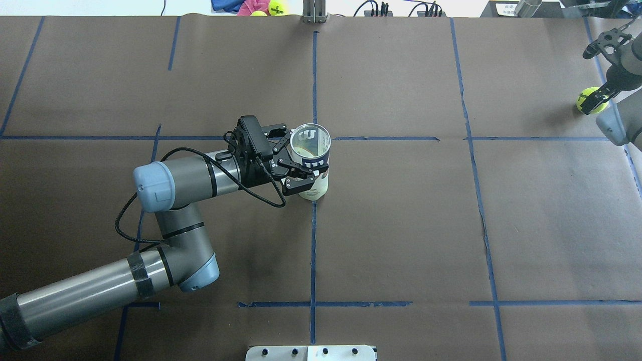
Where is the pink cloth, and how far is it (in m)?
(248, 7), 1.160 m
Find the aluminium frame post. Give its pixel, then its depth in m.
(314, 11), 0.990 m
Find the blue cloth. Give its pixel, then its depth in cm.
(232, 5), 117.0 cm
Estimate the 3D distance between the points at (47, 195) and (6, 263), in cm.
16.3
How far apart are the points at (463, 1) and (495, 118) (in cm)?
53.2
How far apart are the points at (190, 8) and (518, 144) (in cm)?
110.0
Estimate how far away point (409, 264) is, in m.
0.79
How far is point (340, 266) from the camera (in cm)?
78.5
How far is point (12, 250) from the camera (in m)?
0.79
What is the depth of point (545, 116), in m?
0.93
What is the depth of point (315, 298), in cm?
76.3
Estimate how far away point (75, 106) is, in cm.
92.9
